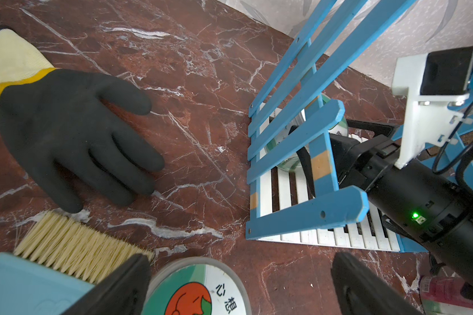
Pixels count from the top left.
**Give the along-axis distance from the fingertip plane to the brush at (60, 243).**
5.9 centimeters

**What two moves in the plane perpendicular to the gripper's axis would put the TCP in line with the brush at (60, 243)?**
left 16.4 centimeters, down 5.9 centimeters

